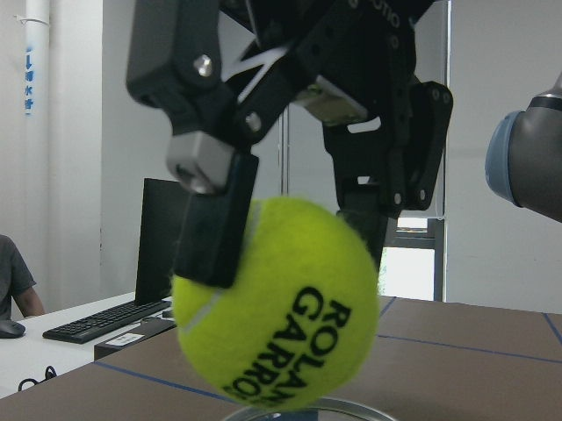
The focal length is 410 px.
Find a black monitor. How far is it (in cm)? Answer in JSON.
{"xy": [164, 197], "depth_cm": 106.6}
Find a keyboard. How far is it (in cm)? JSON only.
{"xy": [81, 331], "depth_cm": 115.4}
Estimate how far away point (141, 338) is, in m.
0.96
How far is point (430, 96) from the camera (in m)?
0.18
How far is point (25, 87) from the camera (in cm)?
223.1
